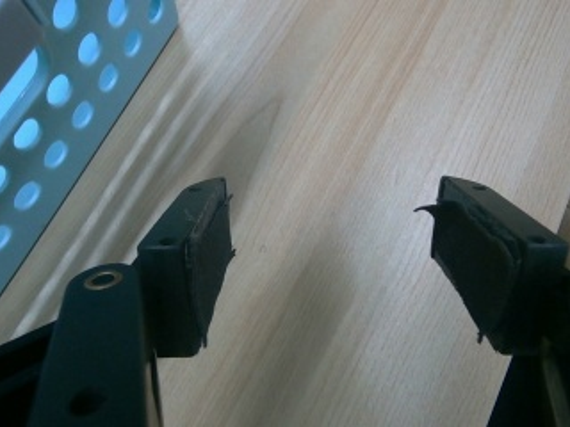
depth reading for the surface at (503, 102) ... 16.2 cm
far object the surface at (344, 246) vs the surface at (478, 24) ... The surface at (478, 24)
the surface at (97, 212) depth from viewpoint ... 14.3 cm
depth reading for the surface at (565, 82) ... 16.6 cm
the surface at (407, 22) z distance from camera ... 16.7 cm
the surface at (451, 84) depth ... 16.2 cm
